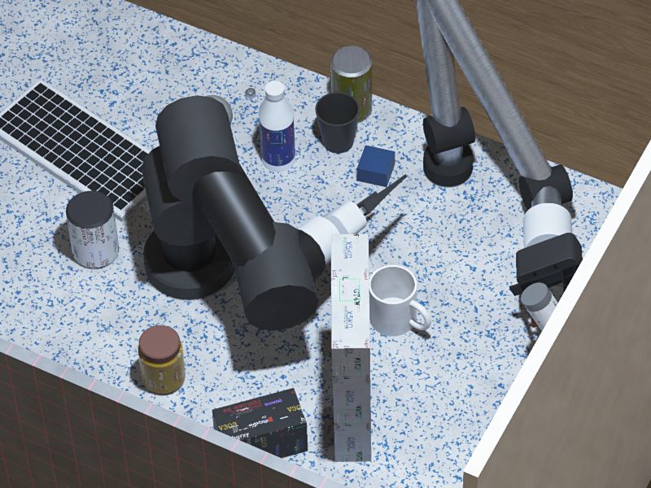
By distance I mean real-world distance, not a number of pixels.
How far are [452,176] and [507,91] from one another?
0.199 m

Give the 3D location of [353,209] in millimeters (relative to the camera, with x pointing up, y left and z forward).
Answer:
(52, -42, 3896)

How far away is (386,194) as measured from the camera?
3.936m

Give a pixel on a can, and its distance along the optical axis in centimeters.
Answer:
[353,76], 414.0 centimeters

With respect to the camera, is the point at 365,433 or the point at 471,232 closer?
the point at 365,433

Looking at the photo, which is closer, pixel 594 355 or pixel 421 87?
pixel 594 355

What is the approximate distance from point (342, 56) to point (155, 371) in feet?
2.085

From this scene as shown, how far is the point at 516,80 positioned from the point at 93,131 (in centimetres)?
120.3

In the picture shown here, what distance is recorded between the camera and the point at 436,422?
388.2 cm

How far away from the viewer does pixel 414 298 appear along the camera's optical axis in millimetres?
3934

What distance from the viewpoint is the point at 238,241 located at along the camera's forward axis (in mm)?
3804

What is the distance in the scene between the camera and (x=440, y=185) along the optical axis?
4147mm

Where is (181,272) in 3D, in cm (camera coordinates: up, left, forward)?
(-4.3, 22.2, 401.7)

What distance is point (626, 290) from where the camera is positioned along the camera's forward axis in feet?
12.238

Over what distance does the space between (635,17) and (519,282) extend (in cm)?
145.7

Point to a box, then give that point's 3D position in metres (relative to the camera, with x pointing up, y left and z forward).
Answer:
(266, 423), at (-0.262, 0.086, 3.795)

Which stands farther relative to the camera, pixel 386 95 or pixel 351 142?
pixel 386 95

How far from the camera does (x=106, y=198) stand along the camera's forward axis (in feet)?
13.161

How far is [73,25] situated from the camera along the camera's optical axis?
437.7 cm
